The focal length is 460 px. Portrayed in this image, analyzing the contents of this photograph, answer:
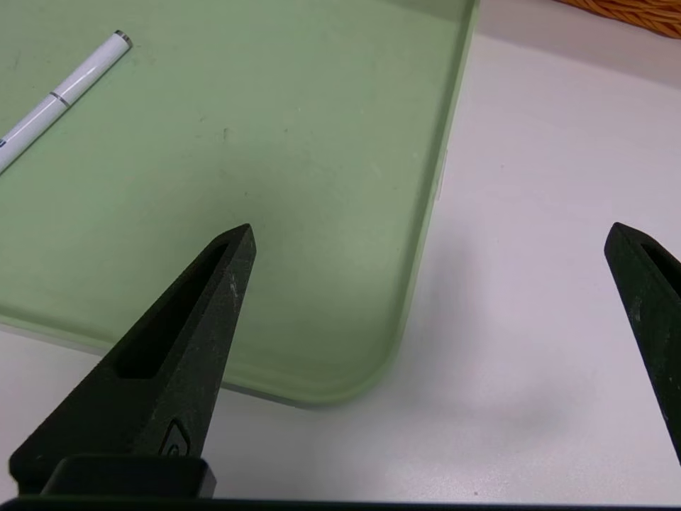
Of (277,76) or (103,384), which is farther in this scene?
(277,76)

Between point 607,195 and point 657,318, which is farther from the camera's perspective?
point 607,195

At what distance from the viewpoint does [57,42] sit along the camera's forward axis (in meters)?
0.25

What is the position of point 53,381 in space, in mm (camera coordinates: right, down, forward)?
(-117, 52, 201)

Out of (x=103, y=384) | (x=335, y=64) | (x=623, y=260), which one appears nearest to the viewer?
(x=103, y=384)

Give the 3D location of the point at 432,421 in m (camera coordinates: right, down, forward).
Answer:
(0.040, 0.072, 0.195)

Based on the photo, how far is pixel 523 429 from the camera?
0.637 feet

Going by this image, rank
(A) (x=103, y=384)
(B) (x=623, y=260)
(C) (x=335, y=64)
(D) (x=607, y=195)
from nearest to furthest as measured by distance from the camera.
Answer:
(A) (x=103, y=384) → (B) (x=623, y=260) → (D) (x=607, y=195) → (C) (x=335, y=64)

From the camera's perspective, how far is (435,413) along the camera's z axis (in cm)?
19.6

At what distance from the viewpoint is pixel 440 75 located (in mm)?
253

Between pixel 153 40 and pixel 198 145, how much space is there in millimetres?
71

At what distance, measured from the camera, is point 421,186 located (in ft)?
0.75

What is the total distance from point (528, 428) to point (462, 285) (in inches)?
2.74

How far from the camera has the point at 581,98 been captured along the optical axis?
0.25m

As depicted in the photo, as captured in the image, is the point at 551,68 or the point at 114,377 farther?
the point at 551,68

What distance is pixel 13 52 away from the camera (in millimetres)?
251

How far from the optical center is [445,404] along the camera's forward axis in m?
0.20

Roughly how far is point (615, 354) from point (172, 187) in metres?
0.23

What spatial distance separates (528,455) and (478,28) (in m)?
0.24

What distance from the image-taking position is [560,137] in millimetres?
243

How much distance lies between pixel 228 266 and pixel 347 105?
0.17 meters

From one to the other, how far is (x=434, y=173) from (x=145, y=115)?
147 millimetres

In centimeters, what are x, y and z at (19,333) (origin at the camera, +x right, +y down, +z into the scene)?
(-13.4, 3.3, 20.7)
